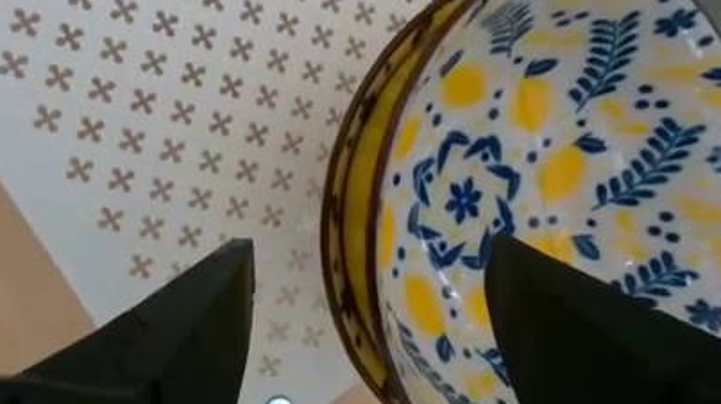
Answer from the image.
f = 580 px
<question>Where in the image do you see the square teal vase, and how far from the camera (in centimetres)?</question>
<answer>square teal vase not found</answer>
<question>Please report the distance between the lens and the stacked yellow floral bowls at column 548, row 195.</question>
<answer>16.7 cm</answer>
